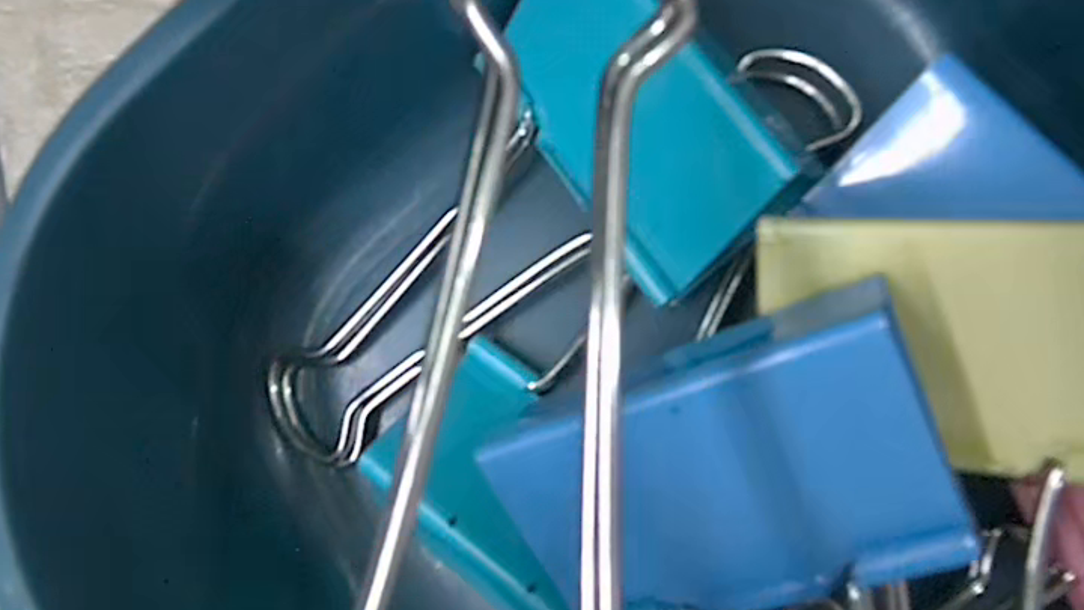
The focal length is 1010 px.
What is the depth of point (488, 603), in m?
0.176
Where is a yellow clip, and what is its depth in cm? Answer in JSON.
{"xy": [1057, 317], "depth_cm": 12.4}
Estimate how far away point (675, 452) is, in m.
0.130
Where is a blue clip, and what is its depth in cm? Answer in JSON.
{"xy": [786, 475], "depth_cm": 12.7}
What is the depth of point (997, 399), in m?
0.129
